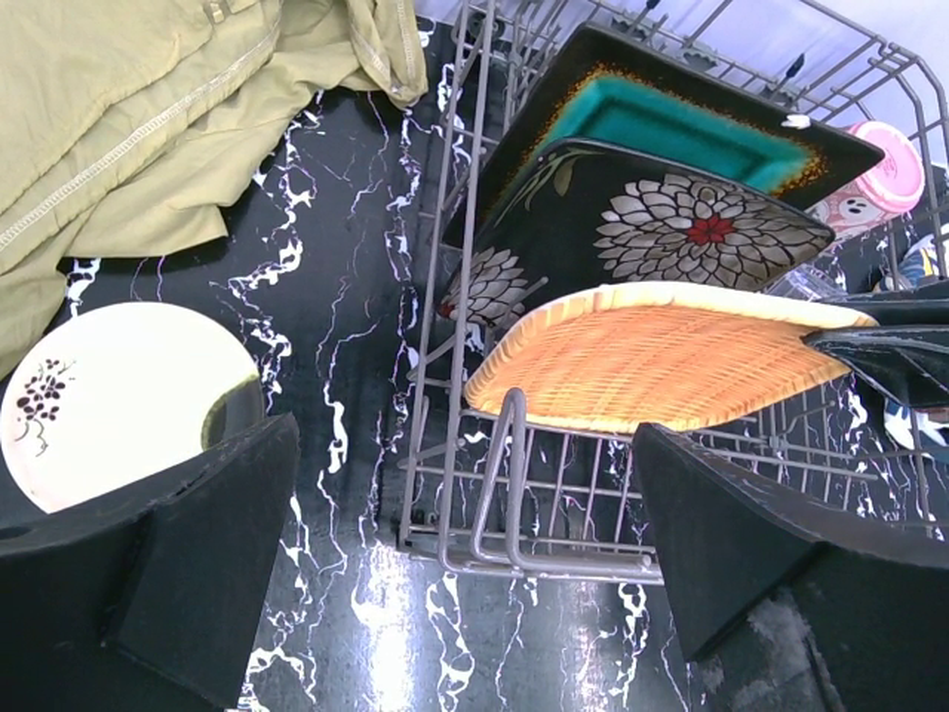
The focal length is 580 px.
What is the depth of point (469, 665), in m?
0.423
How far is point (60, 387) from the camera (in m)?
0.369
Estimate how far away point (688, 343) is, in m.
0.326
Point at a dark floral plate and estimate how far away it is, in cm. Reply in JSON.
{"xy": [601, 214], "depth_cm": 34.3}
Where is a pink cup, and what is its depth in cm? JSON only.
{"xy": [887, 192], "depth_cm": 47.5}
